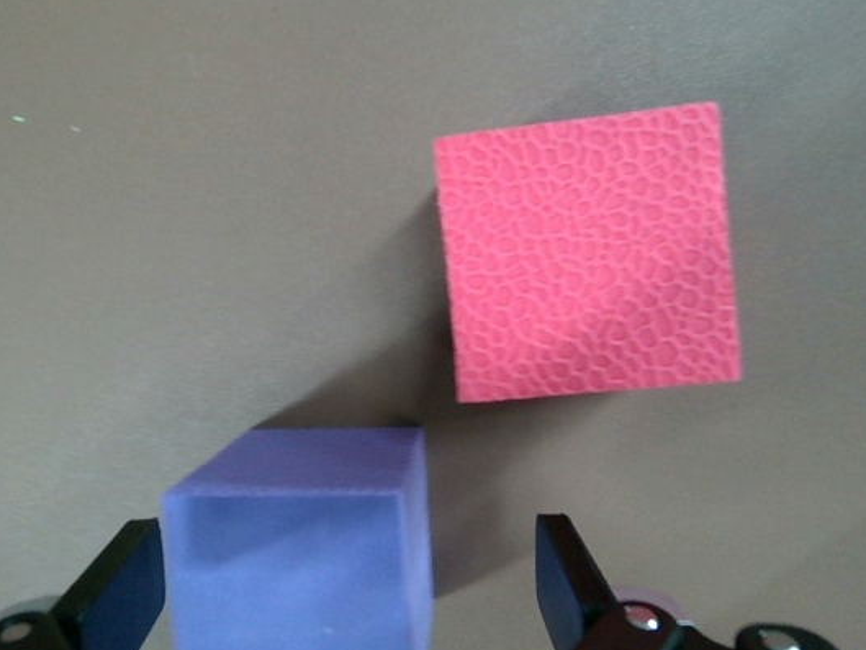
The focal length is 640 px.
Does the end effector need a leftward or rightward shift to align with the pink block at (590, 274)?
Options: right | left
right
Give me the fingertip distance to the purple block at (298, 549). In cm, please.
1.9 cm.
